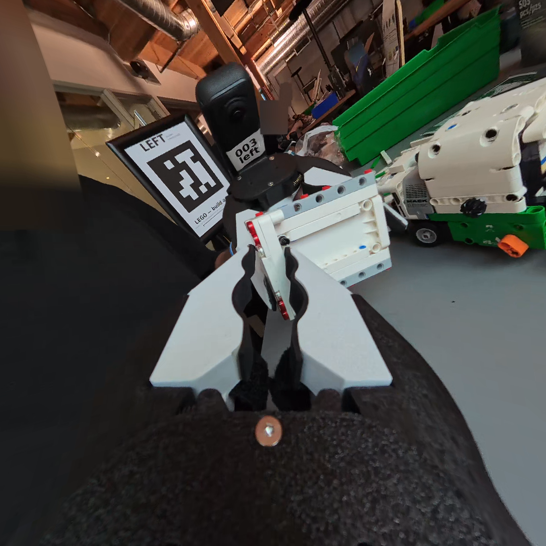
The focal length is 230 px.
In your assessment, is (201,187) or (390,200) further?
(201,187)

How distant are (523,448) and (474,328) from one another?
68mm

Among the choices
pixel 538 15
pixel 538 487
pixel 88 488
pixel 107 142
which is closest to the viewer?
pixel 88 488

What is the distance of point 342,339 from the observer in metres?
0.07

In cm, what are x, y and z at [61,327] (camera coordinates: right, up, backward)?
(-19.2, -5.0, -20.8)

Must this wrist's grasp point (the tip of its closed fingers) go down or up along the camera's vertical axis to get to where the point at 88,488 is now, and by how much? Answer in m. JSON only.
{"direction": "down", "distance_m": 0.054}

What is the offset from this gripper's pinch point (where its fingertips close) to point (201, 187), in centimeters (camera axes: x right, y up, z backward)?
(-20.3, 22.8, -50.1)

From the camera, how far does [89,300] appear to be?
23.3 cm

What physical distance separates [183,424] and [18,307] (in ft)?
0.81

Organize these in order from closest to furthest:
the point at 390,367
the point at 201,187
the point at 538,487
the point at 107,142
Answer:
the point at 390,367 < the point at 538,487 < the point at 107,142 < the point at 201,187

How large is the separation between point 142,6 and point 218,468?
3838mm

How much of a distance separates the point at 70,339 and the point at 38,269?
7.6 cm

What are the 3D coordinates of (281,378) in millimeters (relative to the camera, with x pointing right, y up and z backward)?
(8, -102, -221)

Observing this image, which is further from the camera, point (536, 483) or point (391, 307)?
point (391, 307)

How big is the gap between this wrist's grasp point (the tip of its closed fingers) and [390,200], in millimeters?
156

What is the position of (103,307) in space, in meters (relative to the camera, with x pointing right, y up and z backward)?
(-0.176, -0.036, -0.238)

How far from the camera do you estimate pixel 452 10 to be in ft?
7.85

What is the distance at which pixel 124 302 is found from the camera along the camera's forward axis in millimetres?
255

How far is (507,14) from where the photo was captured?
43.1cm

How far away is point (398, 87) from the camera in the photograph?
437mm

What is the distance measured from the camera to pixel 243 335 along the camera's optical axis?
0.08 m

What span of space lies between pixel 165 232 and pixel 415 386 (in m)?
0.40

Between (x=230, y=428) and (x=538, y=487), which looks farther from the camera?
(x=538, y=487)

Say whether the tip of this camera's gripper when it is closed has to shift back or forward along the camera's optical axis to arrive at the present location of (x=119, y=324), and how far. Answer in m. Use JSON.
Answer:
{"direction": "forward", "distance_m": 0.088}

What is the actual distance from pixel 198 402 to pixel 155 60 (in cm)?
596.7

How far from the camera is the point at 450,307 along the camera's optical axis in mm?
174

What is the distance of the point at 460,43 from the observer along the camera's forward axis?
1.298 ft
